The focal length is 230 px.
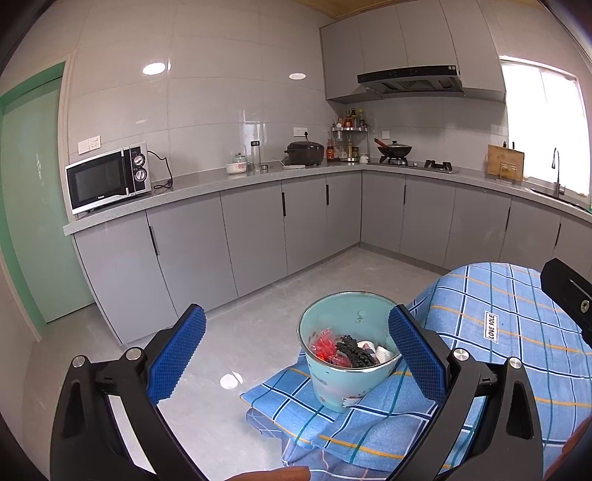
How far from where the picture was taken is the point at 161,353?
0.068m

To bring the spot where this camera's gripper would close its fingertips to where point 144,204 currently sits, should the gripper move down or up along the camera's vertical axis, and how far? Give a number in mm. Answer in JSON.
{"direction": "up", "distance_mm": 210}

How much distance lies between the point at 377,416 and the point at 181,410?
867 millimetres

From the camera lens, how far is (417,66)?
123.4 cm

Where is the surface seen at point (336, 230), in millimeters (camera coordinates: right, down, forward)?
(319, -102, 1799)

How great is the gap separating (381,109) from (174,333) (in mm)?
2548

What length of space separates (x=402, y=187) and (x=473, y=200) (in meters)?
0.569

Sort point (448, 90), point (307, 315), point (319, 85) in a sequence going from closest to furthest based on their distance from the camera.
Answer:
point (307, 315) < point (448, 90) < point (319, 85)

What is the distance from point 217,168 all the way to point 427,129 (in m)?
1.902

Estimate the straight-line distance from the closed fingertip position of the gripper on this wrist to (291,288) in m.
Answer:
1.487

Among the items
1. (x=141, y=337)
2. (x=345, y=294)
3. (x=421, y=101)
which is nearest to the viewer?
(x=345, y=294)

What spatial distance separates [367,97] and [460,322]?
2265 mm

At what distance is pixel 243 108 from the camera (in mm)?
1560

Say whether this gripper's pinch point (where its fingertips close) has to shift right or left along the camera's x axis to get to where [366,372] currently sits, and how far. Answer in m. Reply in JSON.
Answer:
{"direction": "right", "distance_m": 0.108}

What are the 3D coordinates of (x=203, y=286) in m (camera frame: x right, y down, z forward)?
(-0.511, 0.240, 1.175)

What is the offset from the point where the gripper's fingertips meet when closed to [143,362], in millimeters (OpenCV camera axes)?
(-55, 8, -70)

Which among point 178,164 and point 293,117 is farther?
point 293,117

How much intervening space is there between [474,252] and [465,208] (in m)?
0.318

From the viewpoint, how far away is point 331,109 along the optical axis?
2.142 metres

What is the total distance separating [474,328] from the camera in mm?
313

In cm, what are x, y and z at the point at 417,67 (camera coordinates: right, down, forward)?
(91.1, -132.0, 115.1)

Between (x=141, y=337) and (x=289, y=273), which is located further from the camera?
(x=289, y=273)

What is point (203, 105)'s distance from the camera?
135.0 cm

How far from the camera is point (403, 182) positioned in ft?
5.138

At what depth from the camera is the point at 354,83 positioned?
173.8 centimetres

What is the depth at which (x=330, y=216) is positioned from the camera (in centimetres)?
170.4

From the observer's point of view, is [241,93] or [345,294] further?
[241,93]
